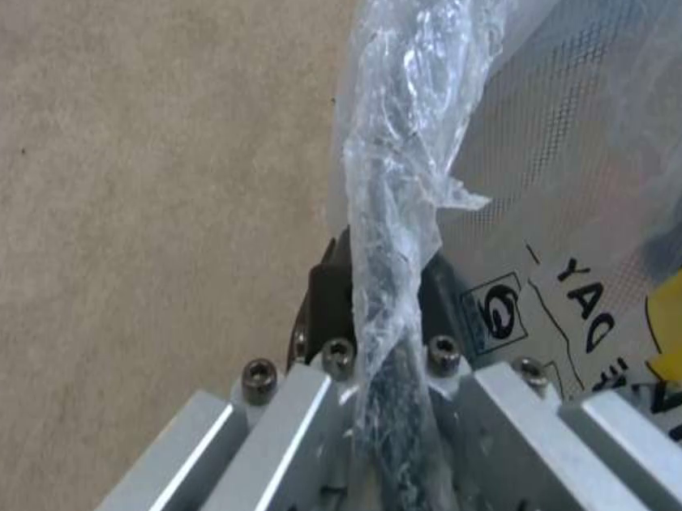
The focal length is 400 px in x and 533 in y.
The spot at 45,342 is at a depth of 13.9 inches.
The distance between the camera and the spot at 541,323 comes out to 9.9 inches.
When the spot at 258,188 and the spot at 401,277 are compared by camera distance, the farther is the spot at 258,188.
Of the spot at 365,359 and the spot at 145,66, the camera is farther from the spot at 145,66.
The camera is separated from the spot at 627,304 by 8.8 inches.
